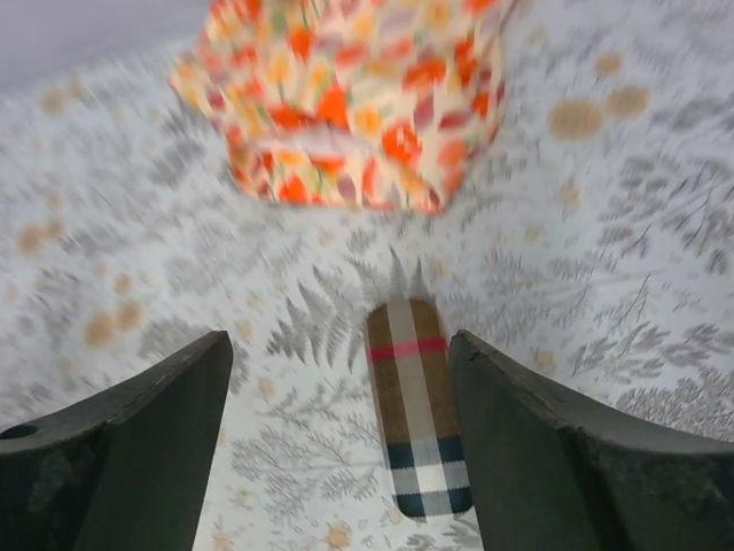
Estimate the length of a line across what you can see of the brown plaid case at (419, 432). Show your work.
Physical size ≈ 15.1 cm
Edge pixels: (399, 300), (433, 517)
Size in pixels = √((433 - 399)² + (517 - 300)²) = 220 px
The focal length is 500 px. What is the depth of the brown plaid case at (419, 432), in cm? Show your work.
Depth = focal length × physical size / size in pixels = 500 × 15.1 / 220 = 34.3 cm
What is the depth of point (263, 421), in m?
0.426
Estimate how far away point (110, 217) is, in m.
0.562
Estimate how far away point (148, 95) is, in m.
0.597
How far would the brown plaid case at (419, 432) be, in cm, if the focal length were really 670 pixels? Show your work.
Depth = focal length × physical size / size in pixels = 670 × 15.1 / 220 = 46.0 cm
